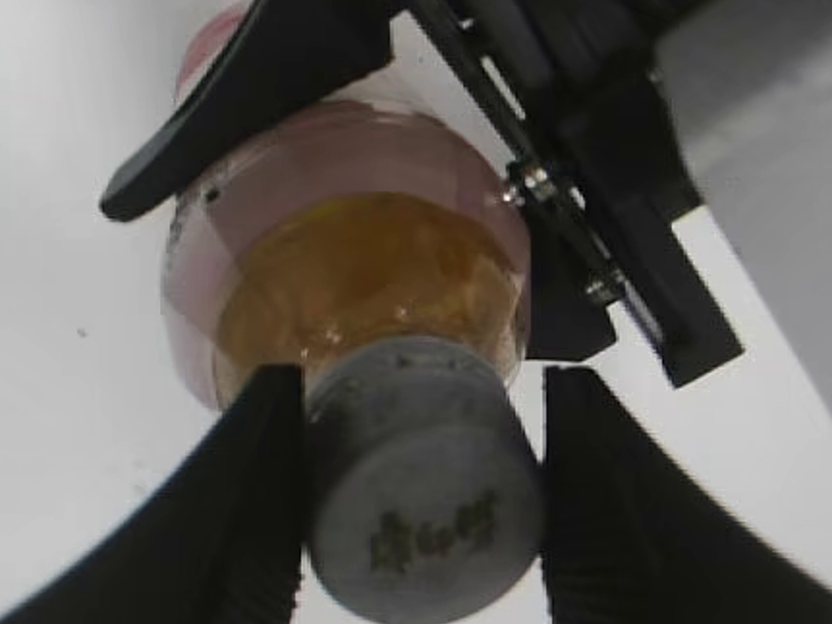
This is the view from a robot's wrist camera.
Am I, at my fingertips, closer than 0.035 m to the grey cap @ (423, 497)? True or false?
true
